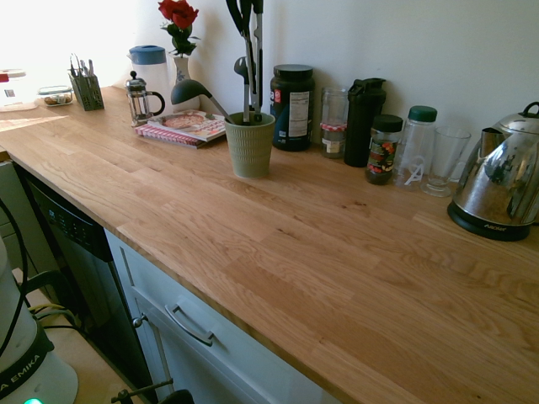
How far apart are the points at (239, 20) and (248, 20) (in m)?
0.02
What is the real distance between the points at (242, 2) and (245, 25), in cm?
4.5
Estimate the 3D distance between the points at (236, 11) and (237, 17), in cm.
1.1
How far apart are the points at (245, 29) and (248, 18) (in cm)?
2.0
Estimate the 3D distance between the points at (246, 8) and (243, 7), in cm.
0.6
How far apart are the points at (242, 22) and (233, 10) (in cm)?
2.8
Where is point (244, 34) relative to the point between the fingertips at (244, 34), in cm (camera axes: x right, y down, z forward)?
0.1, 0.6, -1.2
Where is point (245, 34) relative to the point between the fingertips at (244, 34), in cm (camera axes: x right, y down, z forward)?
0.3, 0.7, -1.1
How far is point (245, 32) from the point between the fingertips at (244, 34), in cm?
1.6
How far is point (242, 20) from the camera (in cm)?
69.6
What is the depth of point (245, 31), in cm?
71.2
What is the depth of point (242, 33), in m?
0.72
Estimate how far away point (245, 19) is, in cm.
69.4
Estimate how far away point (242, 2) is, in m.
0.67
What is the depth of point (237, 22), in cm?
70.1
